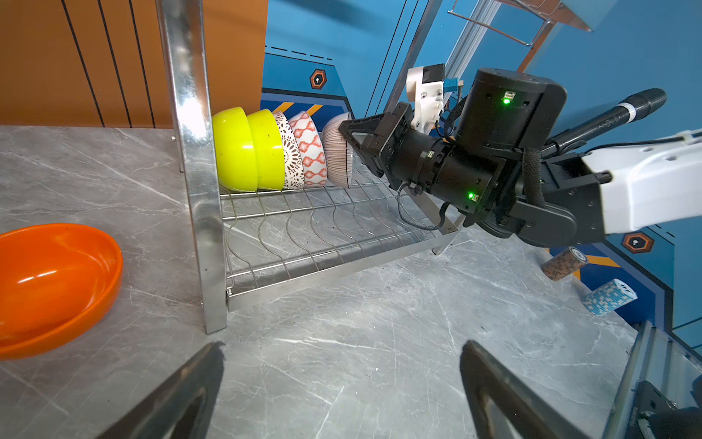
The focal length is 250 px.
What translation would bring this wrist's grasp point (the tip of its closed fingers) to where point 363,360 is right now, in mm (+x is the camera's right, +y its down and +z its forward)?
(24, 112, 197)

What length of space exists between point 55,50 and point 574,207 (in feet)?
2.186

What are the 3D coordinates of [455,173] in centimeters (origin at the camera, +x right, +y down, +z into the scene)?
(11.5, -4.0, 25.3)

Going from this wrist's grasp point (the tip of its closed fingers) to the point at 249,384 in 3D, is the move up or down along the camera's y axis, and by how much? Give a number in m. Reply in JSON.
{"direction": "down", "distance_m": 0.107}

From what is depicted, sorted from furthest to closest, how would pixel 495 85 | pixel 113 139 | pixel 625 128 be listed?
pixel 625 128
pixel 113 139
pixel 495 85

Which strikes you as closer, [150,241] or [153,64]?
[150,241]

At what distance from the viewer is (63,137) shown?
37.5cm

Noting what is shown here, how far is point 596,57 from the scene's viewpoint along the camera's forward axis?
0.541m

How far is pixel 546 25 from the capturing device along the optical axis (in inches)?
11.22

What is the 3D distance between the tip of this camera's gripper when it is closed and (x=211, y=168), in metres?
0.141

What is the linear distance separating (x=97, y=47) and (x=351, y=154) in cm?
41.4

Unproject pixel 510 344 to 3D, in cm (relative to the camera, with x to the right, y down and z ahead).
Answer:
(25.8, 18.6, 37.9)

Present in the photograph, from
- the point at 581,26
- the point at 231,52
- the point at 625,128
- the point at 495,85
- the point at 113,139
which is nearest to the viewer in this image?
the point at 495,85

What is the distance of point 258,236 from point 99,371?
0.657ft

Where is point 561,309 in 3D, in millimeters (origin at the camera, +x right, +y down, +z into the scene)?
(421, 170, 473)

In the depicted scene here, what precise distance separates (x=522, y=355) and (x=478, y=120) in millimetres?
352

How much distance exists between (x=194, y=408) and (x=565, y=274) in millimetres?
669

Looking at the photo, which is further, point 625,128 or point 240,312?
point 625,128

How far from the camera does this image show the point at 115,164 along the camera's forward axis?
1.217 ft

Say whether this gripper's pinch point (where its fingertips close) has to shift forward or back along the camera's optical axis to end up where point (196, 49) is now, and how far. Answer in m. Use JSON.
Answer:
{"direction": "forward", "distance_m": 0.048}

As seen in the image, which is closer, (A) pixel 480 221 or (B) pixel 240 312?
(A) pixel 480 221

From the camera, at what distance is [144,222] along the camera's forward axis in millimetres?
324

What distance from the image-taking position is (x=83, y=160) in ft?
1.170

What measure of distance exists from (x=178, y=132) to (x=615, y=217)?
0.338 meters

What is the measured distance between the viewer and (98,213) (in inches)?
12.28

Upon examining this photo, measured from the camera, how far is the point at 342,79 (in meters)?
0.625

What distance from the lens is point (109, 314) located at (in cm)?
24.5
